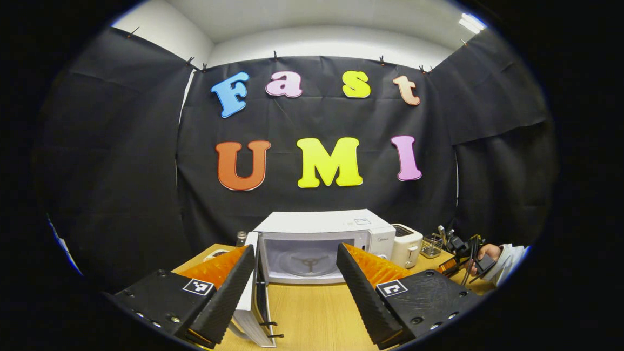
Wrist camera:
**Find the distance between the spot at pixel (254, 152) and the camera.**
846 mm

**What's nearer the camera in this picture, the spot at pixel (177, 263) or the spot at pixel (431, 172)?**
The spot at pixel (177, 263)

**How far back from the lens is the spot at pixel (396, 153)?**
864 mm

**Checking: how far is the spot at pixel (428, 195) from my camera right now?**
844 mm

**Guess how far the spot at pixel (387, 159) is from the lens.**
864 mm

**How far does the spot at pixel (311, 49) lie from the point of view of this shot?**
941 mm

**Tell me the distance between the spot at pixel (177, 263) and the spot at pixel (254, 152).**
849 mm

